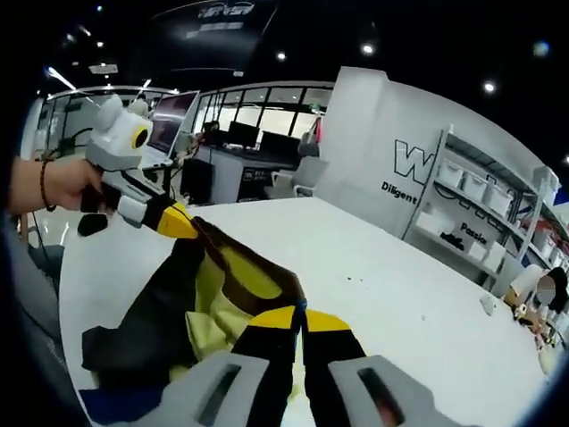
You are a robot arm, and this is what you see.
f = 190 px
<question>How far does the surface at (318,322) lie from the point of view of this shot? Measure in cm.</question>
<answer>8.4 cm.</answer>
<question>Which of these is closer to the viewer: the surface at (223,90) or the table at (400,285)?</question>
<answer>The table at (400,285).</answer>
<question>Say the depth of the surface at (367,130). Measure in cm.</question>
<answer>213.0 cm.</answer>
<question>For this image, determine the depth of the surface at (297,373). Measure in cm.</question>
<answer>17.9 cm.</answer>
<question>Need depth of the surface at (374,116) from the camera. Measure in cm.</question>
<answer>204.6 cm.</answer>
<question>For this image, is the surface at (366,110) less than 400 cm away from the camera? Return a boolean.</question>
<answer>True</answer>
